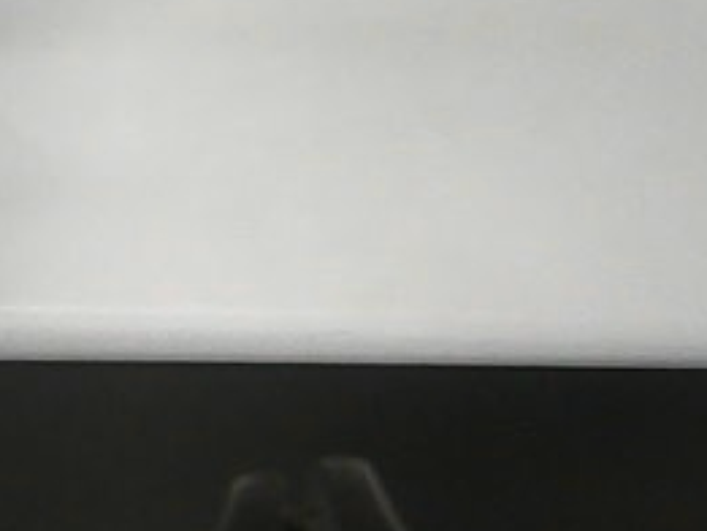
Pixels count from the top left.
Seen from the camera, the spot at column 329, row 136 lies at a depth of 0.387 metres.
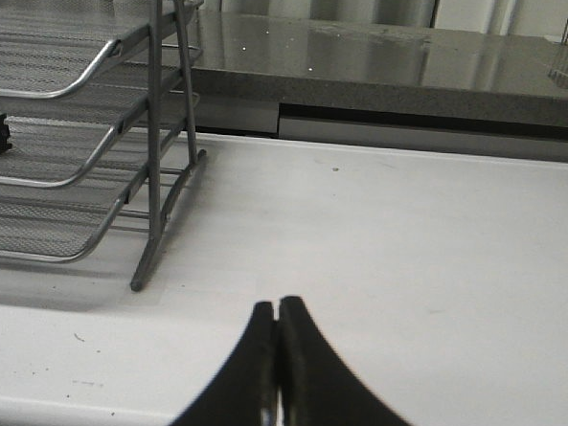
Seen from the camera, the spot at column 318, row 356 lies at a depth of 0.085 metres.
